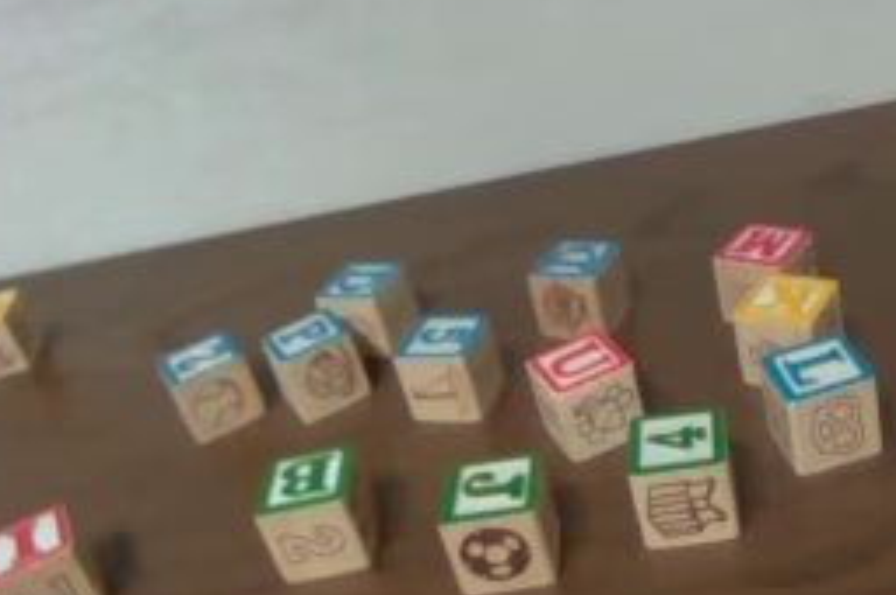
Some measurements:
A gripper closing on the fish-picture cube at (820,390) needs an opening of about 0.03 m.
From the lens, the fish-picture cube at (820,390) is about 0.36 m away.
